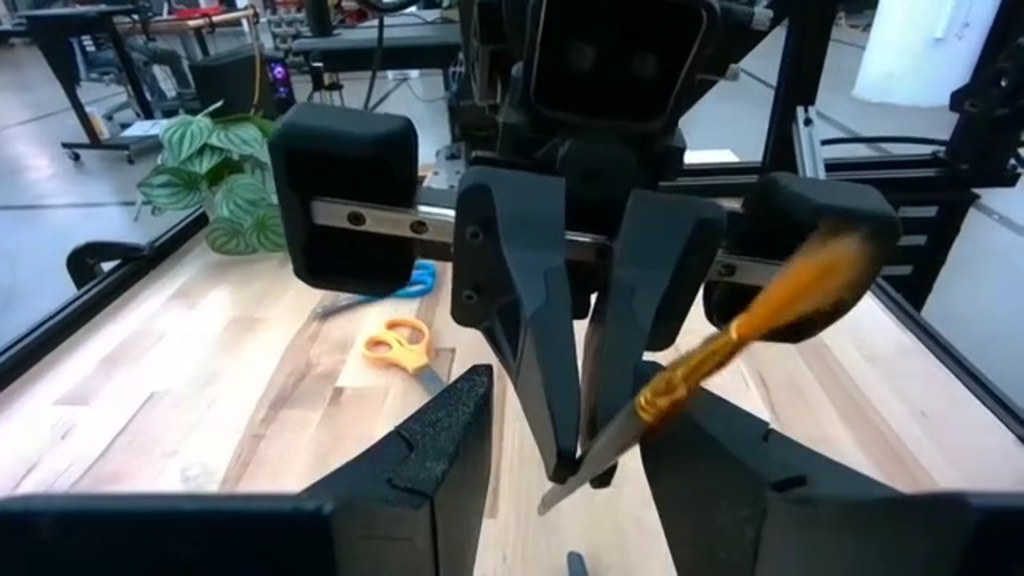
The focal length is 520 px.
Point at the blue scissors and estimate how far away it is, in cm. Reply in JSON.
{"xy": [336, 304], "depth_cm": 48.5}
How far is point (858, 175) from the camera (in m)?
0.623
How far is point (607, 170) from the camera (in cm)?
16.2
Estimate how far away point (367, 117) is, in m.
0.151
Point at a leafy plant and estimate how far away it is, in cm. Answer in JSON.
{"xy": [212, 173], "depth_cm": 55.7}
